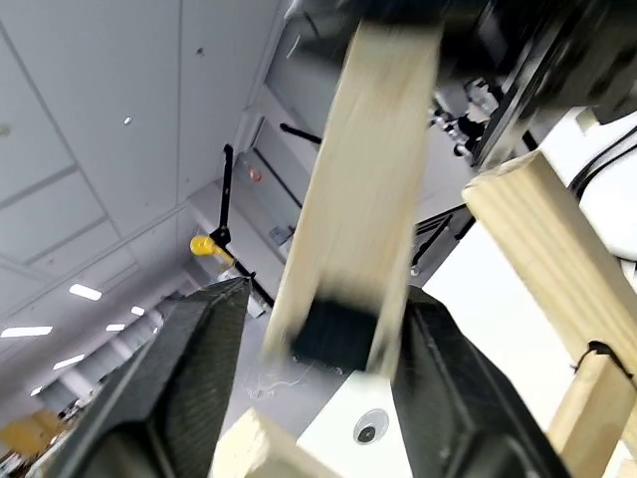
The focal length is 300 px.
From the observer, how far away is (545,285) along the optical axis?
0.472 feet

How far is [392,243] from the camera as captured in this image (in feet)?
0.272

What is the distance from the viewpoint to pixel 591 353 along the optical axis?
14.0 centimetres

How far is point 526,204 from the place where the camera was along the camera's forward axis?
133mm

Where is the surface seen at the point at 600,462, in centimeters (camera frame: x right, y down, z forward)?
(12.1, 8.6, 12.6)

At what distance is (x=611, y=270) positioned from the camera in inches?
5.19

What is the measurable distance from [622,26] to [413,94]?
0.072 metres

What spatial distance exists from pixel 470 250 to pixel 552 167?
55.9cm

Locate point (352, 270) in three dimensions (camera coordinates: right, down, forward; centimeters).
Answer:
(0.9, 0.3, 8.3)

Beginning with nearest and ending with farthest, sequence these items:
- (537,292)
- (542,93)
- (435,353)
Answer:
(435,353) < (542,93) < (537,292)

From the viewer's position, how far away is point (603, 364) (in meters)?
0.134

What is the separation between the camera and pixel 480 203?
5.72 inches

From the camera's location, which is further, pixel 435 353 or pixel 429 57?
pixel 429 57

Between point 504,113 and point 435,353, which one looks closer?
point 435,353

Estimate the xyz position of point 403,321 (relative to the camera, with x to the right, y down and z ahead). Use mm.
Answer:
(23, 16, 81)

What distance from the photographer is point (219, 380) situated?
0.243 feet

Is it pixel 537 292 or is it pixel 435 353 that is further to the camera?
pixel 537 292

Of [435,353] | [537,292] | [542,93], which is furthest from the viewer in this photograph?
[537,292]

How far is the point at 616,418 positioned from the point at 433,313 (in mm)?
135

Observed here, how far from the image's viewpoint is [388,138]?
0.295 ft

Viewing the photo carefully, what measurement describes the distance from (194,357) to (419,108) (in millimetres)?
91

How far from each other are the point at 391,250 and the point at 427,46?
6.8 cm
